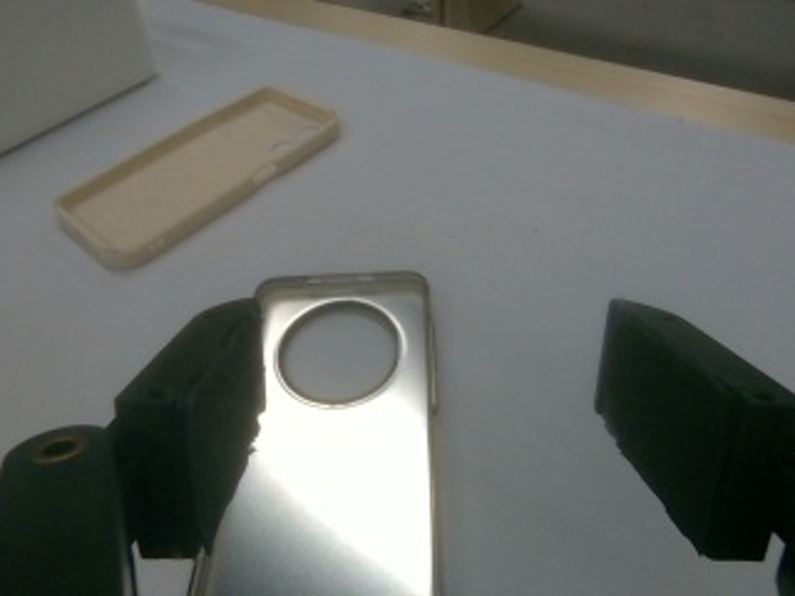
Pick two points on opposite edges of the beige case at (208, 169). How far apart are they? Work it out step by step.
True size ≈ 17.1 cm
Edge pixels: (80, 242), (320, 107)
Size in the image = √((320 - 80)² + (242 - 107)²) = 275 px
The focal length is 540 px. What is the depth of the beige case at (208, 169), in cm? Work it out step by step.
Depth = focal length × true size / size in the image = 540 × 17.1 / 275 = 33.6 cm
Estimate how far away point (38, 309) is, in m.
0.266
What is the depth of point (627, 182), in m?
0.299
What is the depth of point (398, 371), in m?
0.227
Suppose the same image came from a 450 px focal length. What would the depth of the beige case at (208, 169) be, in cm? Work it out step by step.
Depth = focal length × true size / size in the image = 450 × 17.1 / 275 = 28.0 cm
